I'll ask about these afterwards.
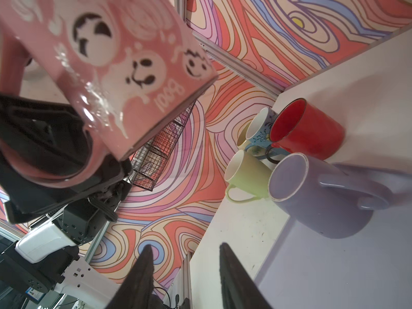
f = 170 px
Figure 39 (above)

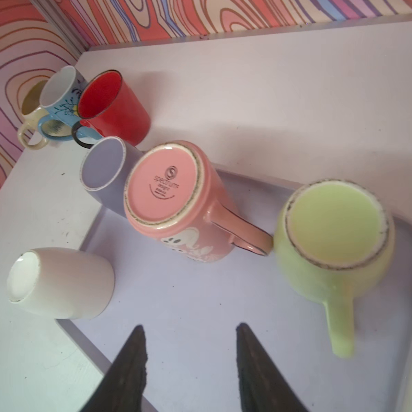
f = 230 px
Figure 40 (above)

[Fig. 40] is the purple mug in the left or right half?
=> left
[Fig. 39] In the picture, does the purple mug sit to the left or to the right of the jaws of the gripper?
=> right
